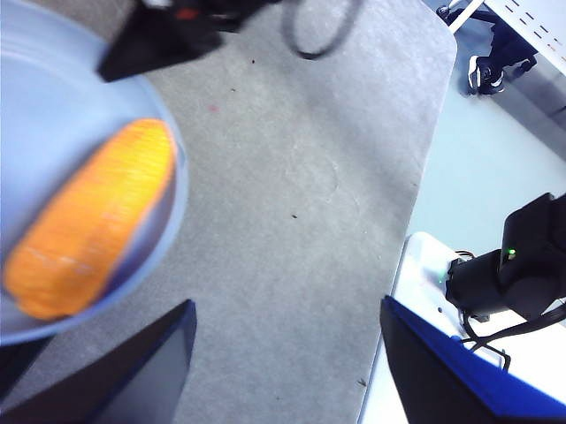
Where's the plate @ (53, 106) relative to you, gripper frame, all three ways?
[1] 18 centimetres left, then 4 centimetres down, then 20 centimetres forward
[2] 18 centimetres right, then 4 centimetres up, then 20 centimetres forward
[3] 18 centimetres right, then 4 centimetres down, then 20 centimetres forward
[4] 18 centimetres left, then 4 centimetres up, then 20 centimetres forward
Answer: [4]
Fingertips: closer than 34 centimetres to the corn @ (88, 234)?
[1] Yes
[2] No
Answer: [1]
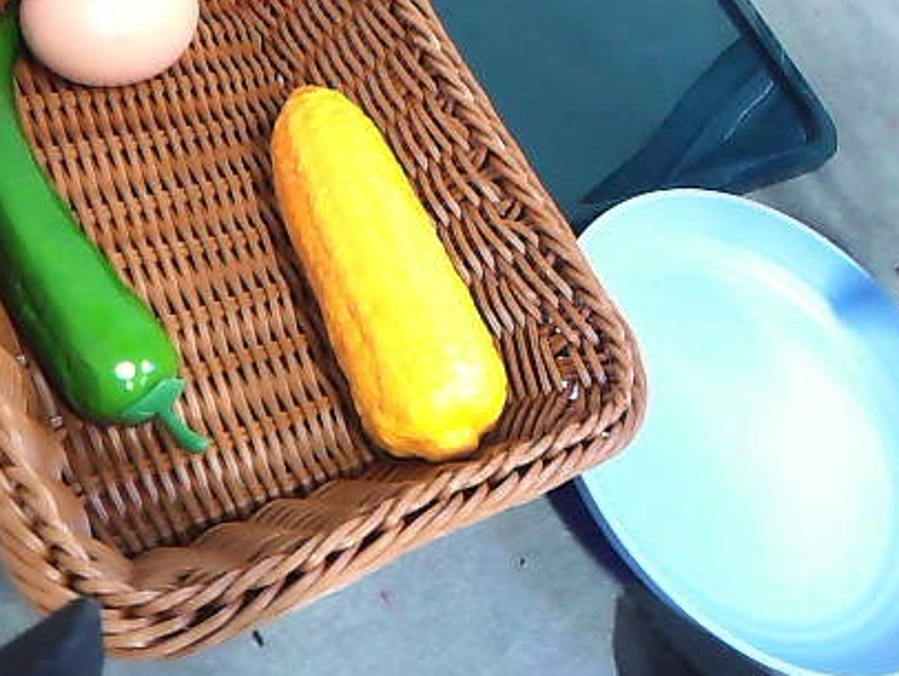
Where's the green pepper @ (47, 269) relative to you, gripper frame, all three ways?
[1] 9 centimetres left, then 0 centimetres up, then 17 centimetres forward
[2] 9 centimetres right, then 0 centimetres up, then 17 centimetres forward
Answer: [1]
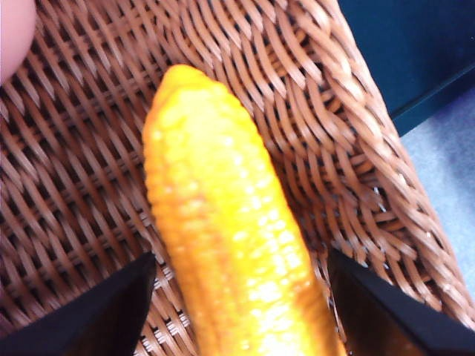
Where's the corn @ (231, 237) relative to you, gripper frame, all three ways? Measure in cm. Roughly is fine.
Answer: 0 centimetres left, then 2 centimetres up, then 2 centimetres back
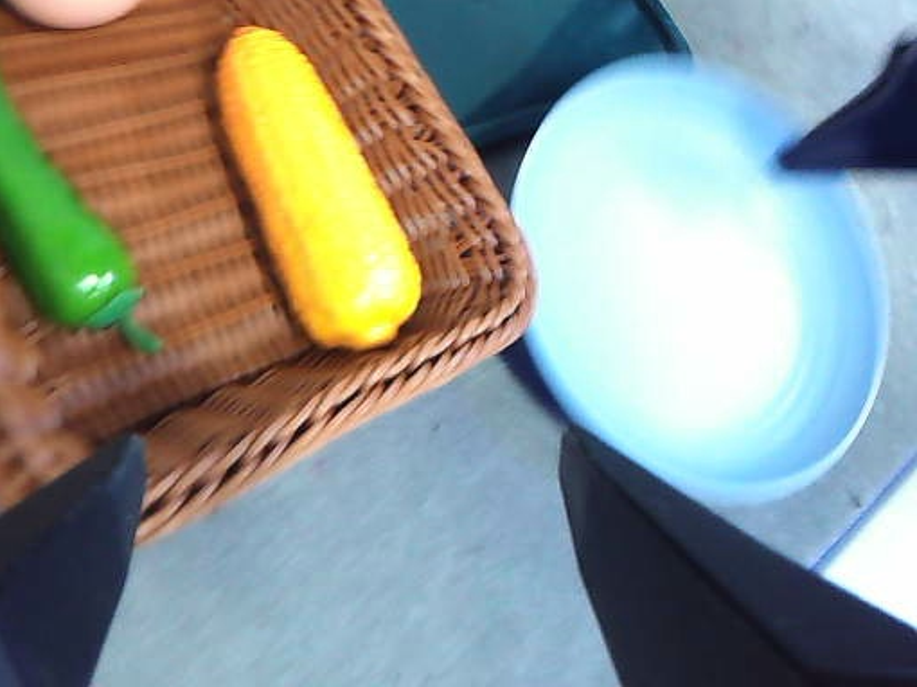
Where's the green pepper @ (26, 182) relative to you, gripper frame, all three ways?
[1] 11 centimetres left, then 0 centimetres up, then 15 centimetres forward
[2] 11 centimetres right, then 0 centimetres up, then 15 centimetres forward
Answer: [1]
